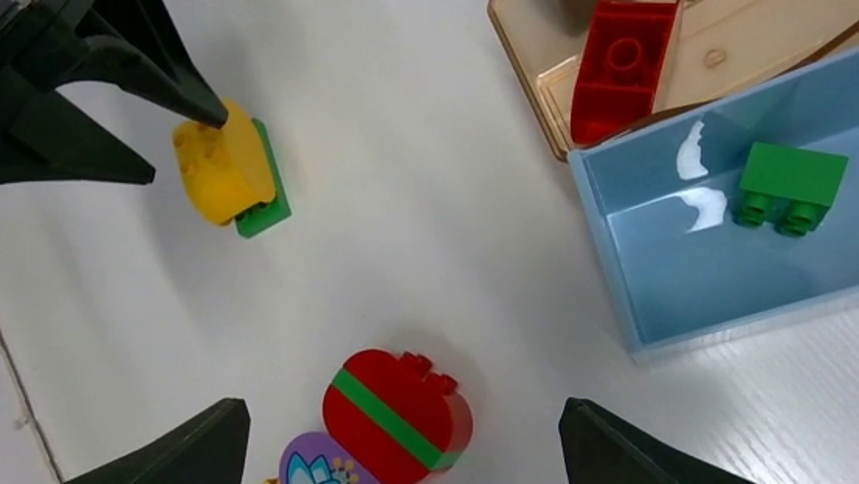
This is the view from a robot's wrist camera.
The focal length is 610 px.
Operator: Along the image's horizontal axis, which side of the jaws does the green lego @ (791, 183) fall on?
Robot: right
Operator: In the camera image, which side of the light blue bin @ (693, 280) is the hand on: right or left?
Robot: left
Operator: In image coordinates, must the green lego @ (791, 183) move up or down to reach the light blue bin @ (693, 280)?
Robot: down
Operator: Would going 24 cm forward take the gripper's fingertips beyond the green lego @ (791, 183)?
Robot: Yes.
